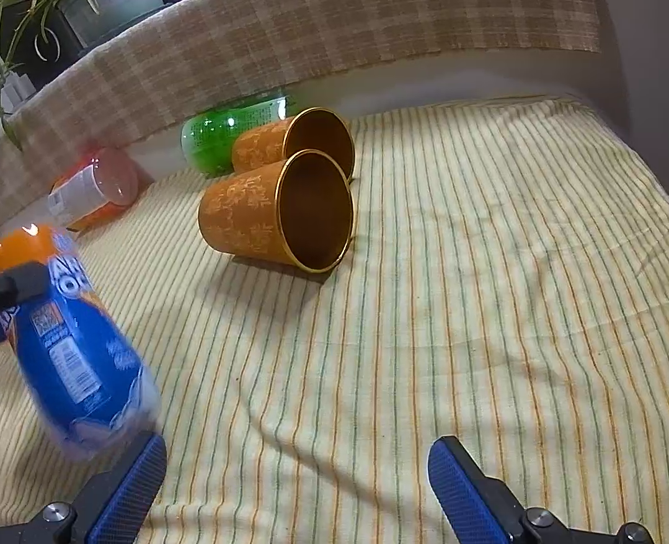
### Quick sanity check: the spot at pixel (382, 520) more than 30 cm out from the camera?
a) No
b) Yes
a

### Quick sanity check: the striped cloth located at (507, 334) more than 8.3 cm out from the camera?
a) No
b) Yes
b

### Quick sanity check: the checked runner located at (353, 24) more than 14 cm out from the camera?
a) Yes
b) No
a

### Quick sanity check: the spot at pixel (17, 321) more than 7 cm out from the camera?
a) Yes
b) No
a

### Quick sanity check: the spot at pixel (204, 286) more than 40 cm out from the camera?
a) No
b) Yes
a

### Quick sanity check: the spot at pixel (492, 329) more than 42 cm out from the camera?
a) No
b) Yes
a

